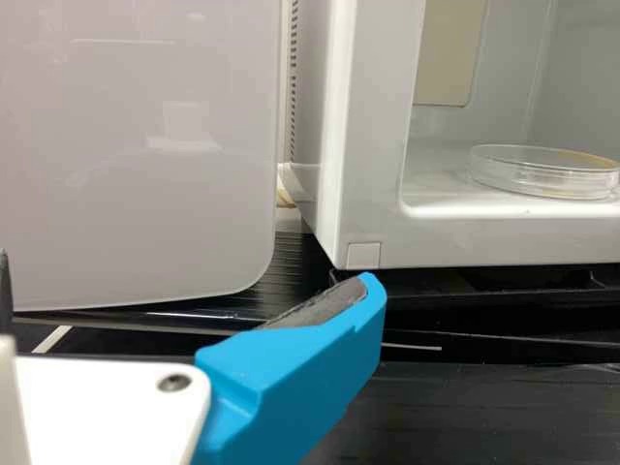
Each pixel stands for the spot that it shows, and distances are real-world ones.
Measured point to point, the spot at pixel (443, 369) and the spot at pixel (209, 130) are 17.7 cm apart.
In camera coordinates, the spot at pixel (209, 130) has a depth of 23.8 cm.
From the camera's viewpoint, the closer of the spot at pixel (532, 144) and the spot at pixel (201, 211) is the spot at pixel (201, 211).
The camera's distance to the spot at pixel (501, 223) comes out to 24.9 cm.
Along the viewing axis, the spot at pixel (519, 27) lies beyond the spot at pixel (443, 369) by 25.7 cm.
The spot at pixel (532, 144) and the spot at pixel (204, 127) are 43.0 cm apart.
